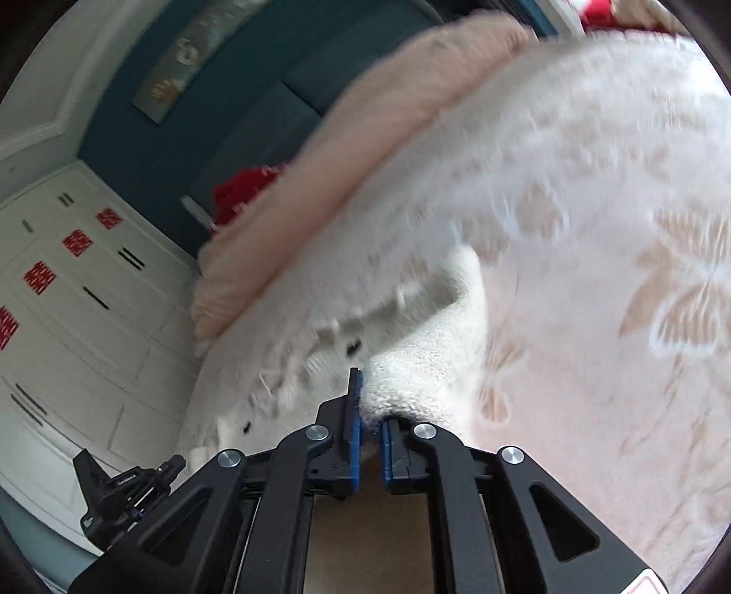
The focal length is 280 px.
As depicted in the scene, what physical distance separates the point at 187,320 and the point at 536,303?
1.901 m

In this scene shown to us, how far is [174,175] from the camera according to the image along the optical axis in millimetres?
1462

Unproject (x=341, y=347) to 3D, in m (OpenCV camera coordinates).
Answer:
(-0.030, 0.044, 0.302)

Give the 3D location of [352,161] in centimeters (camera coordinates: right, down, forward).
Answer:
(-4.2, -38.6, 68.6)

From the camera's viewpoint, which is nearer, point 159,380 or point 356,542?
point 356,542

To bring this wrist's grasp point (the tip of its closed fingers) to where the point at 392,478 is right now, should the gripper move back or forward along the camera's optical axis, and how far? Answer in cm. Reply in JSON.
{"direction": "back", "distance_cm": 6.5}

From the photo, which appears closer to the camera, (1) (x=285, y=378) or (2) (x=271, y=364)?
(1) (x=285, y=378)

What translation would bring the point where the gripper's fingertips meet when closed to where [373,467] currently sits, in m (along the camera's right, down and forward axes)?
(0.002, 0.077, 0.047)

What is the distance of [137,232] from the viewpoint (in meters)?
1.513

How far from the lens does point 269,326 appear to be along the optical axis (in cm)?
53.7

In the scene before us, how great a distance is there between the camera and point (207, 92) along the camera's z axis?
3.874 feet

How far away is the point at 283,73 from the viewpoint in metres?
1.151

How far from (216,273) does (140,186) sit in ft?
5.292

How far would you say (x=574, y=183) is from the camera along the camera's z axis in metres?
0.191

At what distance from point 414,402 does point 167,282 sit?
2.032m

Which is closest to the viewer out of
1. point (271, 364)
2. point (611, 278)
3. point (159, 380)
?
point (611, 278)

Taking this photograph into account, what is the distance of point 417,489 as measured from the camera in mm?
65

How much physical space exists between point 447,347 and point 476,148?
38.3 cm

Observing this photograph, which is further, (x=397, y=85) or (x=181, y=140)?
(x=181, y=140)

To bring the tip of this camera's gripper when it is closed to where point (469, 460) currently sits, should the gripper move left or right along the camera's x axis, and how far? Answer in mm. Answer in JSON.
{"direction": "right", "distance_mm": 26}

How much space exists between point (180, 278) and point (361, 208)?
172.4 centimetres

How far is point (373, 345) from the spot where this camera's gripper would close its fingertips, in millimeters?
131

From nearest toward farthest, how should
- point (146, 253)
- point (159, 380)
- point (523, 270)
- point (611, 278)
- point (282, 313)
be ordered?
point (611, 278) → point (523, 270) → point (282, 313) → point (159, 380) → point (146, 253)

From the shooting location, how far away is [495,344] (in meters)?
0.174

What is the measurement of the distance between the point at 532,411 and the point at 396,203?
0.397 meters

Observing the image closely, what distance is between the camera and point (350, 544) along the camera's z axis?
145 mm

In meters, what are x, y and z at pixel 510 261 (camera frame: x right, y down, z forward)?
(0.113, -0.036, 0.204)
